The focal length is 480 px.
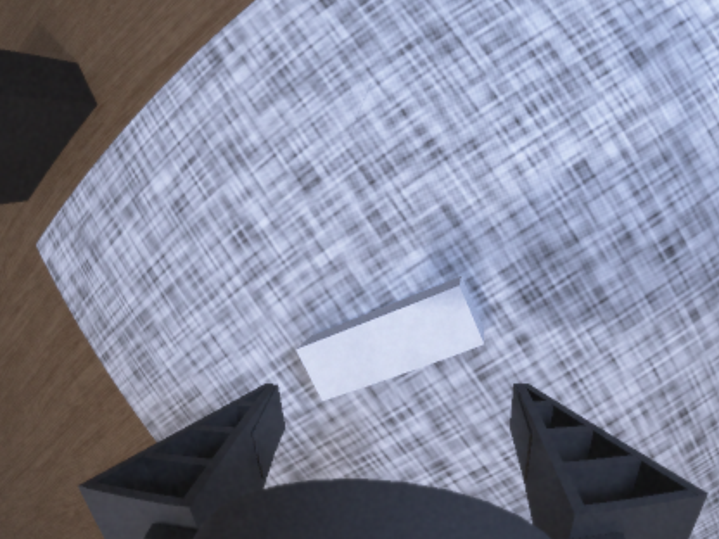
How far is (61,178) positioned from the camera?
149.3 centimetres

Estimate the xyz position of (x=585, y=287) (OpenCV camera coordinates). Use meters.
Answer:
(0.127, 0.010, 0.252)

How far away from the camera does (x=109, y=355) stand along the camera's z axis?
13.81 inches

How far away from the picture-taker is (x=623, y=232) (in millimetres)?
240

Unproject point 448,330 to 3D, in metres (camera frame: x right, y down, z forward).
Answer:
(0.047, 0.033, 0.251)

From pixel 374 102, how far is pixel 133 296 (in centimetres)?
22.0

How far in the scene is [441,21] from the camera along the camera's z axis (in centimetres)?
24.4

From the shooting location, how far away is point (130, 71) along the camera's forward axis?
1.345 meters

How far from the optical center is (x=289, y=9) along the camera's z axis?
0.264 meters

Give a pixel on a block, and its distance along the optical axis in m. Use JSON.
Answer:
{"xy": [393, 339], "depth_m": 0.260}

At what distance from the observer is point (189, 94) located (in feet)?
0.955

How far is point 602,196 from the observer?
0.240 meters
